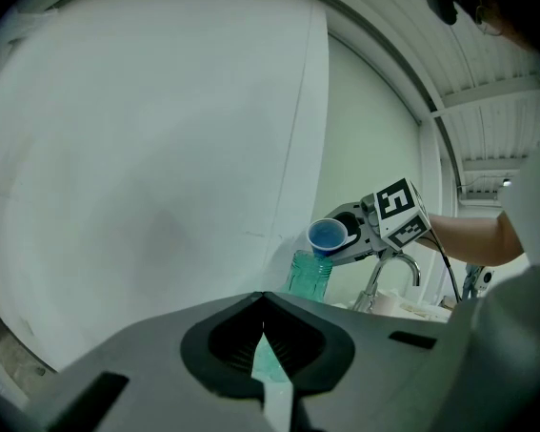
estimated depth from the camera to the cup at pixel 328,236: 27.9cm
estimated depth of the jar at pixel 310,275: 20.3cm
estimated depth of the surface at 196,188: 25.6cm
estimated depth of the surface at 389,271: 70.0cm
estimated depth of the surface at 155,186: 22.7cm
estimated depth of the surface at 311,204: 34.7cm
